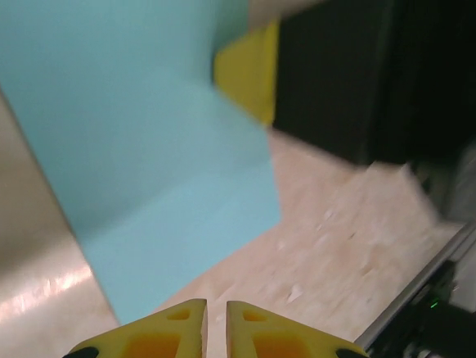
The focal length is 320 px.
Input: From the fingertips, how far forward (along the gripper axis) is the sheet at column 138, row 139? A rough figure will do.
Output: Approx. 5 centimetres.
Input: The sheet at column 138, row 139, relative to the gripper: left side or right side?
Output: Left, as far as I can tell.
